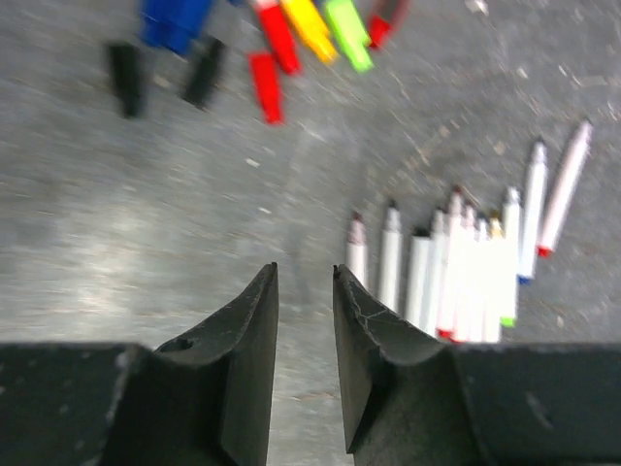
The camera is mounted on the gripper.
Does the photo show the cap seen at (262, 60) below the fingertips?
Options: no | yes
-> no
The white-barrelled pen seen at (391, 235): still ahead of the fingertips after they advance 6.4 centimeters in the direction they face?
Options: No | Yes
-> No
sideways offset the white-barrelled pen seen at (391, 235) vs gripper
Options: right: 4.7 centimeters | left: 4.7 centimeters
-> right: 4.7 centimeters
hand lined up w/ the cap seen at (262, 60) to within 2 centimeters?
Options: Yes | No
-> No
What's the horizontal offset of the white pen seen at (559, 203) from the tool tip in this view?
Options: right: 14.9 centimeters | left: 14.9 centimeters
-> right: 14.9 centimeters
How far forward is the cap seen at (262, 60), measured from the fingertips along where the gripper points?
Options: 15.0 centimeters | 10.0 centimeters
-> 10.0 centimeters
